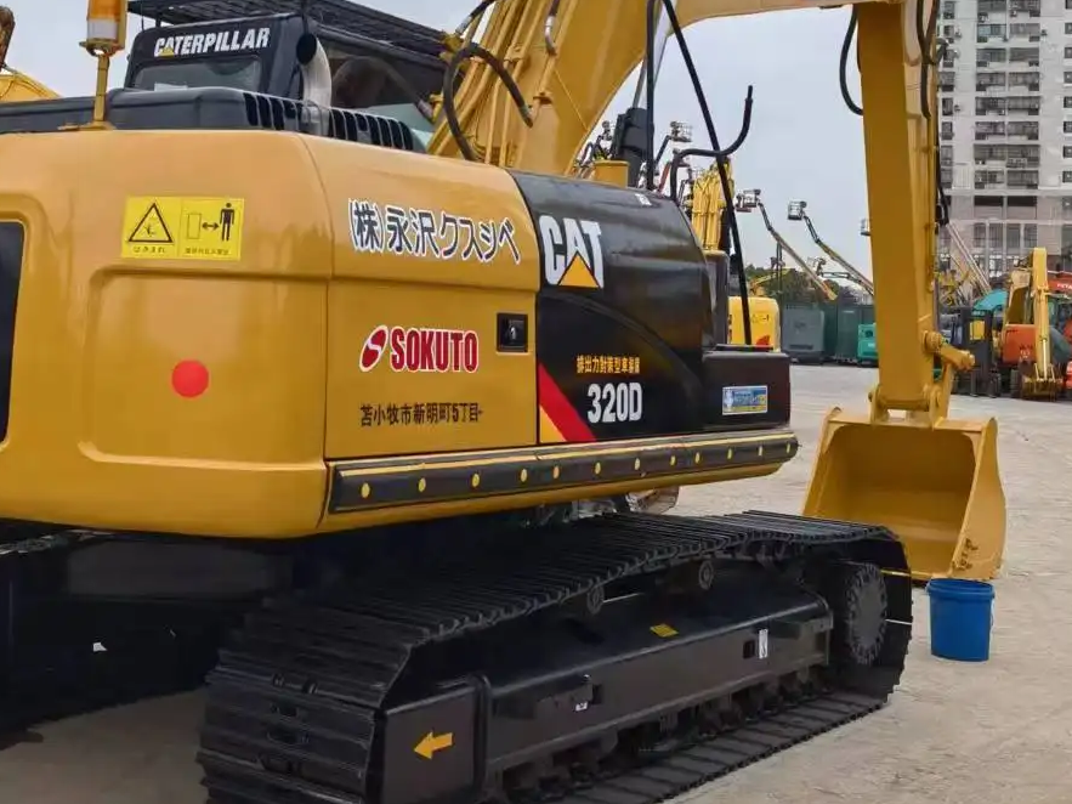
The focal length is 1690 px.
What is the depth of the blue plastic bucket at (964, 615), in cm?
728.5
